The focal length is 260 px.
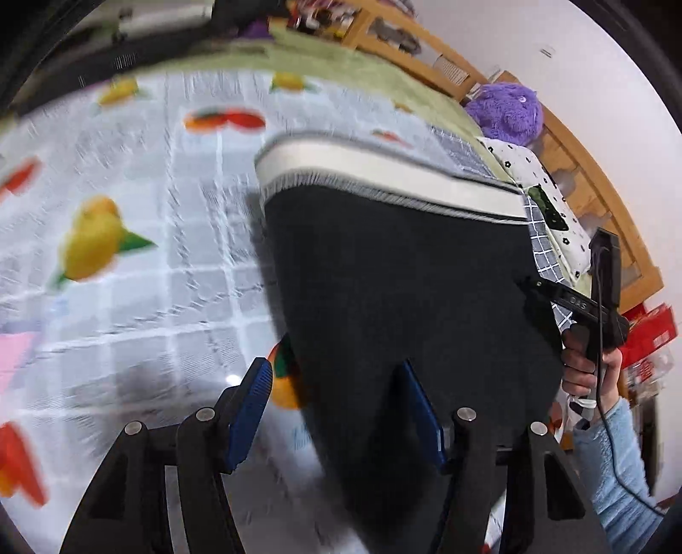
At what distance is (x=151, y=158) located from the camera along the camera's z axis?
15.0 centimetres

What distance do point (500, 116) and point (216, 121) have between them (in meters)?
1.237

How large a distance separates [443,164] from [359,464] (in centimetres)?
44.6

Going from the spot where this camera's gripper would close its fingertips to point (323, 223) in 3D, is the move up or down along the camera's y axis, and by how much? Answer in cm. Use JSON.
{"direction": "up", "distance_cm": 7.3}

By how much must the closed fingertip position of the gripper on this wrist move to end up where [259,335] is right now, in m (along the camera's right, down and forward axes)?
(-0.043, -0.013, 0.011)

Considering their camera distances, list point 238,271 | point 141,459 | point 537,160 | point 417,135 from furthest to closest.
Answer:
point 537,160, point 417,135, point 238,271, point 141,459

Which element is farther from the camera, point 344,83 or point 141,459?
point 344,83

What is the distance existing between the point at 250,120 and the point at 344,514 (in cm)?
33.0

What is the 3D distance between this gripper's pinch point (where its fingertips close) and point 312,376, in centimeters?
1.4

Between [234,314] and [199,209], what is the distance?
0.271 ft

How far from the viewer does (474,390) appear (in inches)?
6.26

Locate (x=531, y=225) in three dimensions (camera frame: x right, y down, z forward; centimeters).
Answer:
(45.3, -16.3, 47.0)

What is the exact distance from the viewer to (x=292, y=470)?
114 millimetres

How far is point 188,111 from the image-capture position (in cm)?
18.6

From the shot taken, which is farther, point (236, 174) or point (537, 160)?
point (537, 160)

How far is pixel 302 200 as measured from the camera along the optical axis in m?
0.134

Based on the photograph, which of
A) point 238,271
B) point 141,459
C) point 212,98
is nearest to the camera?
point 141,459

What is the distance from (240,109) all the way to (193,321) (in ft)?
0.762

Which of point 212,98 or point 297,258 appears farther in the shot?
point 212,98

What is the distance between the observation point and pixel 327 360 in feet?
0.399

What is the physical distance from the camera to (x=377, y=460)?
0.113 metres

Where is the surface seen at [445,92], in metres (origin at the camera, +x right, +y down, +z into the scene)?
(0.526, -0.984, 0.900)

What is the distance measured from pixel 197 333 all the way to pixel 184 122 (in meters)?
0.204

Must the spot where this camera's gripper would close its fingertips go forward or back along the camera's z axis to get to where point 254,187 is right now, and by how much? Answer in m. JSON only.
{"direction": "forward", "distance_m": 0.055}

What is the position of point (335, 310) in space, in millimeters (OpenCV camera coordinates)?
(-1, 7, 126)

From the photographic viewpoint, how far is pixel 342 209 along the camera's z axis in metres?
0.142

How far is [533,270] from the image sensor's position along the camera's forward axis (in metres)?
0.243
